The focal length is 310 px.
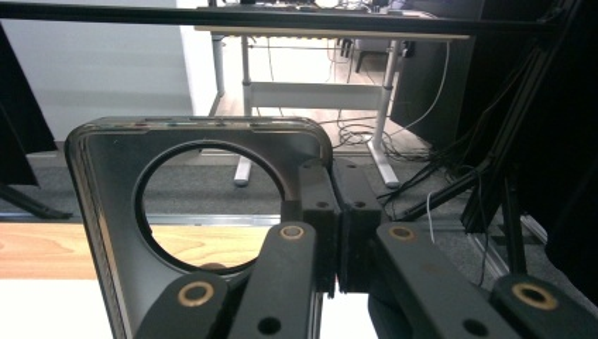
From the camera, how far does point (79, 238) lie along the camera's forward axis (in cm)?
38.8

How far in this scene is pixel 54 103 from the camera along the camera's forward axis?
5.054ft

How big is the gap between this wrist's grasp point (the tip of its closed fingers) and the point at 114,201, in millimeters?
78

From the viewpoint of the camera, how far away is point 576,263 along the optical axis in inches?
40.37

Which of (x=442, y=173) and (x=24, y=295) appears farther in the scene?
(x=442, y=173)

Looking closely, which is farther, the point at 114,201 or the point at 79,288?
the point at 79,288

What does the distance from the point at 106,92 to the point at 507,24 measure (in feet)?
5.56

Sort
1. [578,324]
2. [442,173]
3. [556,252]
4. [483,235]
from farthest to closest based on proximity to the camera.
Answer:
[442,173] → [483,235] → [556,252] → [578,324]

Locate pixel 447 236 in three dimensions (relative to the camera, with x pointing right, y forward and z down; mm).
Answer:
(630, 1288, 285)

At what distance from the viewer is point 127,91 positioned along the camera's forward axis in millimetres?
1528

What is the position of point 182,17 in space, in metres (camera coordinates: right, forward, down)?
(-0.324, 0.855, -0.424)

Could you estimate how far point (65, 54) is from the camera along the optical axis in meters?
1.42

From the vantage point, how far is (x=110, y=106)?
156.5 cm

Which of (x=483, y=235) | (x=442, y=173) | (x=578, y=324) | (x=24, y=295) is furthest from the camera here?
(x=442, y=173)

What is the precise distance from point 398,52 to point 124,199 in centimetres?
165.1

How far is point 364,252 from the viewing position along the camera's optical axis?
77 millimetres

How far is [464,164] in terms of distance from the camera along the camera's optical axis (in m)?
1.45

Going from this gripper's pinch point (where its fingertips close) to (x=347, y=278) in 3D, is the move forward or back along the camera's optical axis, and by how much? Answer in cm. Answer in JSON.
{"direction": "back", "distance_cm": 3.4}

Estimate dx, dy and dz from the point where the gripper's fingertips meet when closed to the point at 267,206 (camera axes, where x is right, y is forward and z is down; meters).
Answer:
(-0.150, 1.286, 0.166)

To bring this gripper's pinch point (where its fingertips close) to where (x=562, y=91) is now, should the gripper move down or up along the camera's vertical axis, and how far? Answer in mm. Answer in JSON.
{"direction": "up", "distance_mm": 264}

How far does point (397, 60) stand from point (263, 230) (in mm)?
1433

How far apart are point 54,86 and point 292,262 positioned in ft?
6.28

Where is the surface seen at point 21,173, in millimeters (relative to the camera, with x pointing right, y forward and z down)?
(-1058, 1165, 15)

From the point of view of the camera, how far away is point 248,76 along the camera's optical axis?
1.54 metres

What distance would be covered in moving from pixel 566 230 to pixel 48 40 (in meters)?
2.23

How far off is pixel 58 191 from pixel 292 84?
1.24m

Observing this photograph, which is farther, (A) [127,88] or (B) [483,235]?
(A) [127,88]
